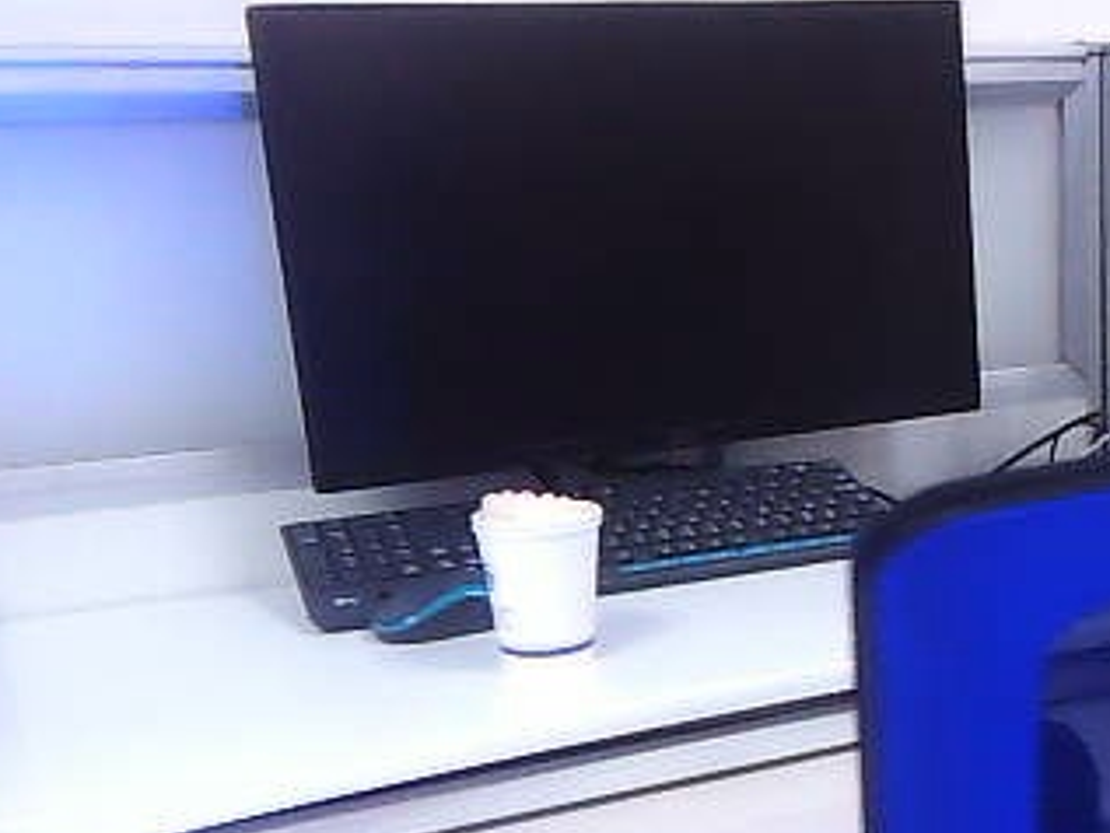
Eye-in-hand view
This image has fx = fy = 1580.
The white cup, the monitor: which is bigger in real life? Answer: The monitor.
The white cup is where the white board at (358, 691) has to end up. Which way does it move, left or right? Answer: Right.
To reach the white board at (358, 691), does the monitor need to go left or right, judging by the image? Answer: Left.
For reaching the monitor, does the white board at (358, 691) go up or down in the picture? Answer: Up.
The monitor stays where it is. Does the white cup need to move up or down in the image to get there? Answer: Up.
